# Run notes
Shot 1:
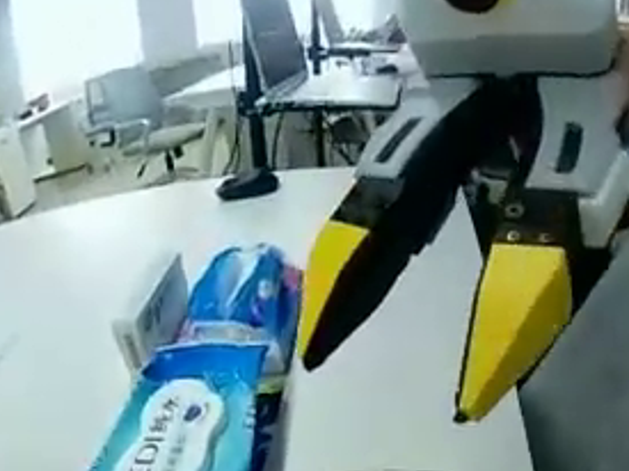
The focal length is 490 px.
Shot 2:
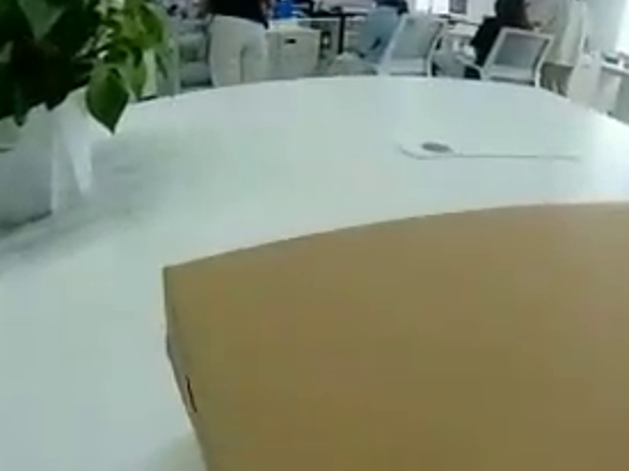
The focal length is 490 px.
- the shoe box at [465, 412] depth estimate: 11.2 centimeters
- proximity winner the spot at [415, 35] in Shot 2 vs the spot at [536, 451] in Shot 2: The spot at [536, 451] in Shot 2
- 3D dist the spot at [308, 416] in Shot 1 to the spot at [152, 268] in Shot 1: 22.8 centimeters
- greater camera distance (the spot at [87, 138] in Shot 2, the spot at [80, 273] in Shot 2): The spot at [87, 138] in Shot 2
